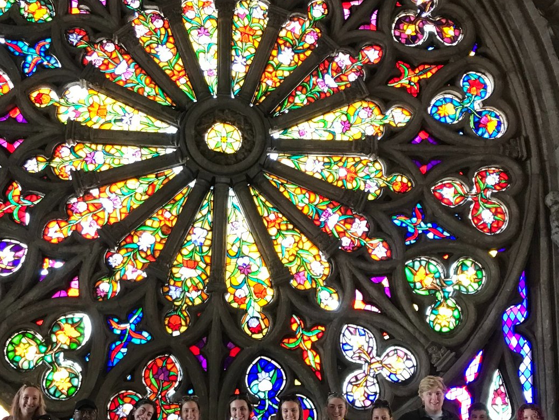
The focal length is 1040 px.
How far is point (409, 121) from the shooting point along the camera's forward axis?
10.9m

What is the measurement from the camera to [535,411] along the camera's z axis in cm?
670

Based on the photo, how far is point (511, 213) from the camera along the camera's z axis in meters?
10.4

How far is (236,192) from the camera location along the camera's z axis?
10.6 m

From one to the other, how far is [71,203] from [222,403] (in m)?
2.49

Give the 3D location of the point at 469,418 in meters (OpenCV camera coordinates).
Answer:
(1.39, 1.52, 7.57)

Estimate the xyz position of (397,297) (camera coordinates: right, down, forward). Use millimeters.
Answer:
(1148, 849, 10146)

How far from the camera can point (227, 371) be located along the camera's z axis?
32.3 ft

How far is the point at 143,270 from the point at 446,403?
3158mm

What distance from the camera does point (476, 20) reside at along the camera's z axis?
36.5 ft

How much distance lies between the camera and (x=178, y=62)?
36.1 feet

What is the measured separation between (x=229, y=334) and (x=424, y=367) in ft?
6.19

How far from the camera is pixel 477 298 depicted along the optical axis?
401 inches

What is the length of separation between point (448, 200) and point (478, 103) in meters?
1.13

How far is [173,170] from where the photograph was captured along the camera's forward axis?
1063 centimetres

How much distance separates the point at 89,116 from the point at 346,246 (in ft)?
9.56

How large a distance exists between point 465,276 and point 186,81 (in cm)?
350

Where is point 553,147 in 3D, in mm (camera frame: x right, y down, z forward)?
(2701, -610, 10341)
